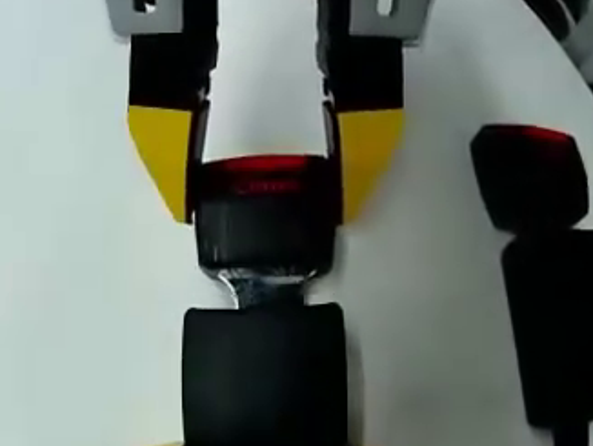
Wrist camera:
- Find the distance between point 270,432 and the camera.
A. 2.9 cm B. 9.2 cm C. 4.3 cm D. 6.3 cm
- B.
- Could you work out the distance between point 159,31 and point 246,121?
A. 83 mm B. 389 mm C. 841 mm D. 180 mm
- A.
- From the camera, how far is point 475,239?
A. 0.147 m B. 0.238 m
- A.
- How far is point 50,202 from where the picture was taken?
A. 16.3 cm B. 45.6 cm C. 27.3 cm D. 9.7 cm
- A.
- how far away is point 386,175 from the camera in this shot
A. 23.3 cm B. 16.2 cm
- B.
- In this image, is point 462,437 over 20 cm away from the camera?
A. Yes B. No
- B.
